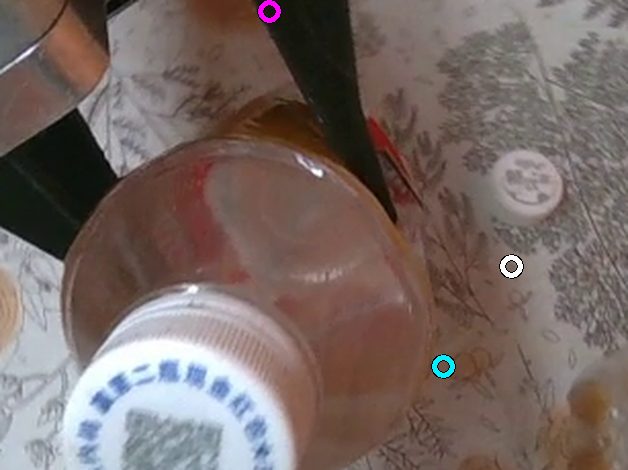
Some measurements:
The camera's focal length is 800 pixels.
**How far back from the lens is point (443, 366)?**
0.320 m.

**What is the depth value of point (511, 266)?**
0.339 m.

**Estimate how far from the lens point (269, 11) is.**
0.148 m.

